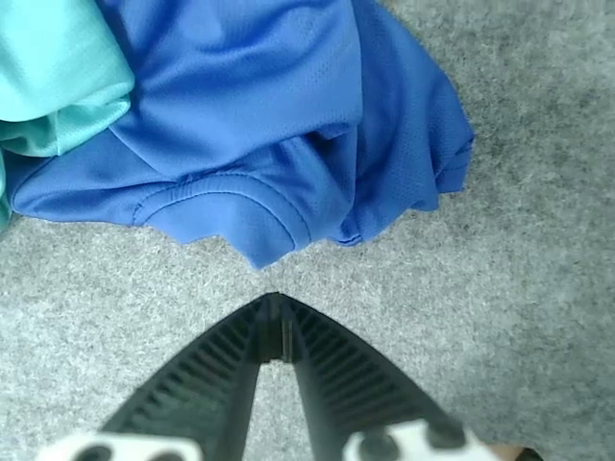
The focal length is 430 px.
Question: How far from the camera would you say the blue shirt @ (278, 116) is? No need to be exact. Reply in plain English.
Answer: Estimated at 147 millimetres.

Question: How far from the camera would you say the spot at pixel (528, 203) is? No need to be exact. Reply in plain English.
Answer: Estimated at 185 millimetres.

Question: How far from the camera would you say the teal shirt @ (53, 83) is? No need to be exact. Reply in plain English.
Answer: Estimated at 143 millimetres.

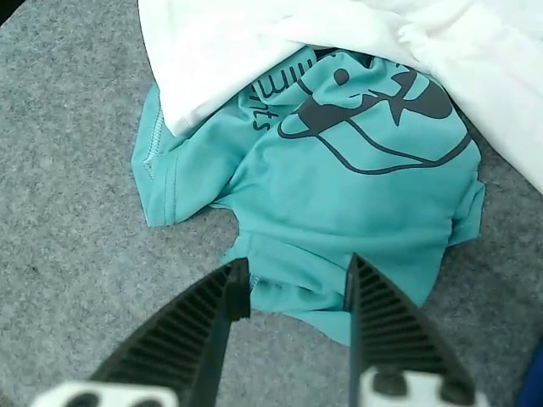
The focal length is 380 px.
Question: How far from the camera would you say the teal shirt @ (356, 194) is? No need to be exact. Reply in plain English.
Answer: Estimated at 233 millimetres.

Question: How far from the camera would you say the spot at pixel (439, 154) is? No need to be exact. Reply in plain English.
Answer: Estimated at 218 millimetres.

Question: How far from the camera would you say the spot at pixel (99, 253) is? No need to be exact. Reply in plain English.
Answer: Estimated at 281 millimetres.

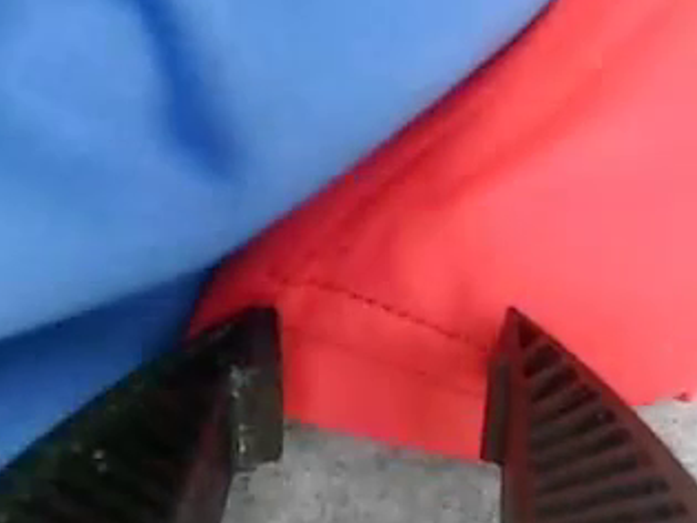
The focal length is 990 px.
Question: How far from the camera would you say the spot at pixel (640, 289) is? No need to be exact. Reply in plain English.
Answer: Estimated at 126 millimetres.

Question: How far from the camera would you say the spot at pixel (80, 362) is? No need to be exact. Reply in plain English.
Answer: Estimated at 108 millimetres.

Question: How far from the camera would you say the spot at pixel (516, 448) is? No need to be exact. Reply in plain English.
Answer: Estimated at 106 millimetres.

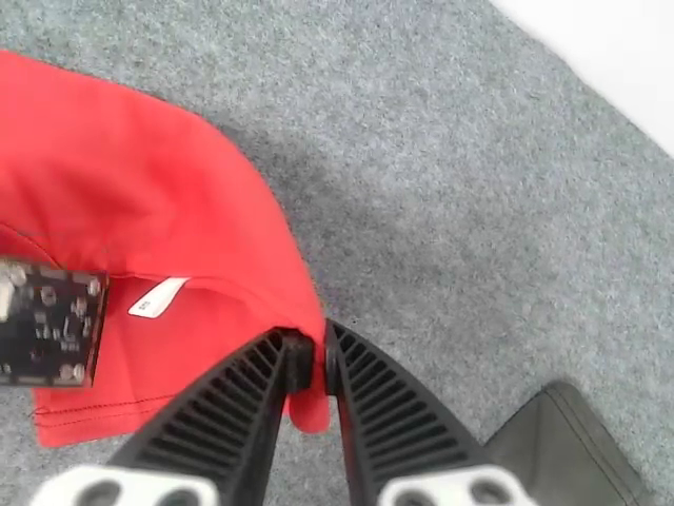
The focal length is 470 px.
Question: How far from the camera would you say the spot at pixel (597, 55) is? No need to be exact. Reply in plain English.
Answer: Estimated at 361 millimetres.

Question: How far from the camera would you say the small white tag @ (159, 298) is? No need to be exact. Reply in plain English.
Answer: Estimated at 231 millimetres.

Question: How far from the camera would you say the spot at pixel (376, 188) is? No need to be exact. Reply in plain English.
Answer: Estimated at 325 millimetres.

